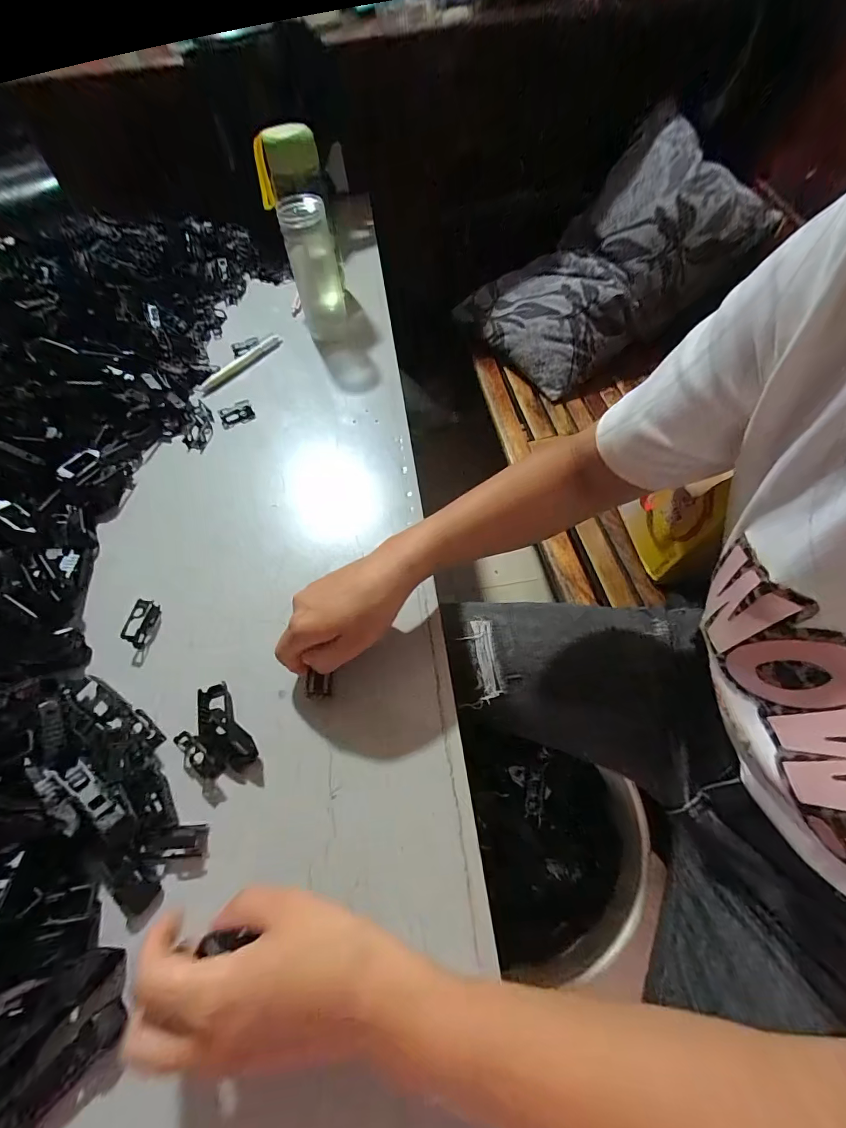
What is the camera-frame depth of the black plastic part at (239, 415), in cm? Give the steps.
Opposite edges: (220, 420), (253, 409)
Actual size across the line of sight ≈ 4.4 cm
Size in pixels = √((253 - 220)² + (420 - 409)²) = 35 px
Focal length ≈ 430 px
Distance = focal length × actual size / size in pixels = 430 × 4.4 / 35 = 54.1 cm
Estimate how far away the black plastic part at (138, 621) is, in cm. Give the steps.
Opposite edges: (154, 602), (131, 646)
Actual size across the line of sight ≈ 4.3 cm
Size in pixels = √((154 - 131)² + (646 - 602)²) = 50 px
Distance = focal length × actual size / size in pixels = 430 × 4.3 / 50 = 37.0 cm
